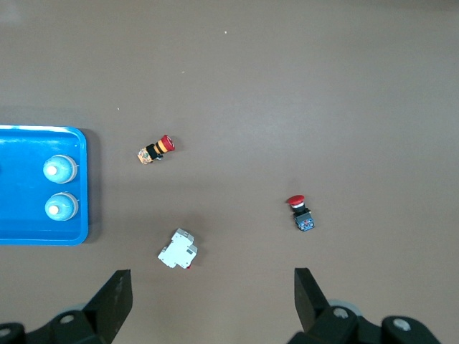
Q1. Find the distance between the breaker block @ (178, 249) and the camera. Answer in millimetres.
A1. 616

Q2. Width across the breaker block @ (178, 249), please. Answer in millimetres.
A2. 64

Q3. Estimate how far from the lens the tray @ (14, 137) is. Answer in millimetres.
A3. 617

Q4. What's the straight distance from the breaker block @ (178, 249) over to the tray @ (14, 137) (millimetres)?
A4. 446

